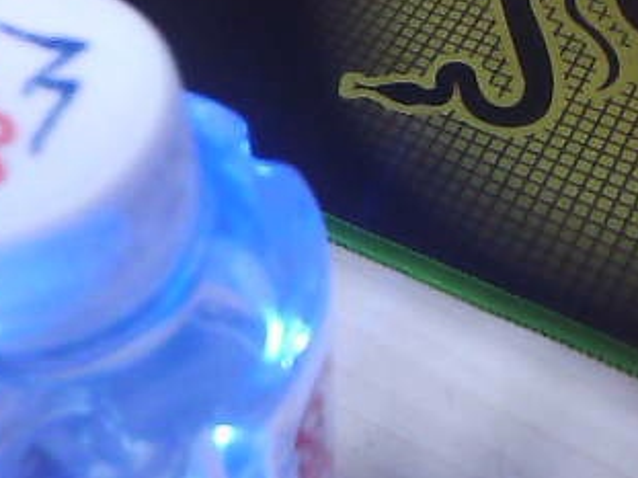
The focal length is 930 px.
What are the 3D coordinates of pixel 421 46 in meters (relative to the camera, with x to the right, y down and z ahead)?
(0.026, -0.048, 0.235)

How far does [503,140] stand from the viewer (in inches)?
8.56

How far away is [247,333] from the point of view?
96mm

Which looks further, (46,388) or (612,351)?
(612,351)

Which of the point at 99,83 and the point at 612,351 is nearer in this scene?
the point at 99,83

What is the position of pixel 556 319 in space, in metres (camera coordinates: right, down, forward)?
(0.048, 0.016, 0.192)

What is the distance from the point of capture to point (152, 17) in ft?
0.793

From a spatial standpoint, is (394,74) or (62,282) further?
(394,74)

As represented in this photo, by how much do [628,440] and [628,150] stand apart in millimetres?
79

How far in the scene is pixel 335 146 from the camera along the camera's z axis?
8.56 inches

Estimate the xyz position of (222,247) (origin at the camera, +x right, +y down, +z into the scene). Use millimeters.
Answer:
(-10, 1, 97)

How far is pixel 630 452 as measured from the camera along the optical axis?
0.244 meters

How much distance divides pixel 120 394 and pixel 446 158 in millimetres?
137

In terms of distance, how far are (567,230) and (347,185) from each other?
4.9cm

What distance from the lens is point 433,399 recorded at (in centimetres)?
25.2

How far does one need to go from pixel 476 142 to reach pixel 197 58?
0.239ft

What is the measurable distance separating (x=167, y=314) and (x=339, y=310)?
6.98 inches

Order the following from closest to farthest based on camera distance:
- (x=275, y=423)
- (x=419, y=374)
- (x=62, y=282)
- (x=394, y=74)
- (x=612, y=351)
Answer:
1. (x=62, y=282)
2. (x=275, y=423)
3. (x=612, y=351)
4. (x=394, y=74)
5. (x=419, y=374)

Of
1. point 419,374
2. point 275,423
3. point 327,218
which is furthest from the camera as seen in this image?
point 419,374

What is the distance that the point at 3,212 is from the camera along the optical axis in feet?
0.240

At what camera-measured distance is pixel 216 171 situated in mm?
101

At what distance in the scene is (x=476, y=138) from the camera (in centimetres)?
21.8
